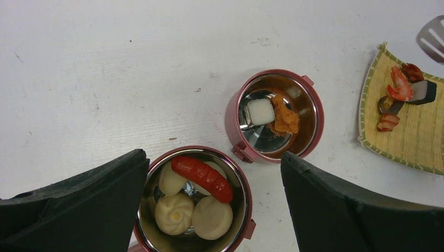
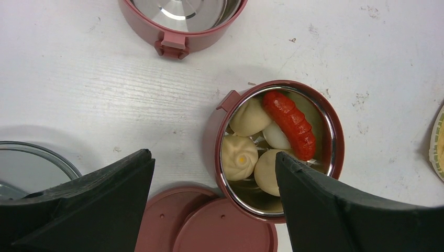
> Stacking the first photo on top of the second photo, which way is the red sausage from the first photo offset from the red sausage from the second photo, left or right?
Left
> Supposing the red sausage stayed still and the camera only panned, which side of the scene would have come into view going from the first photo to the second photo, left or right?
Left
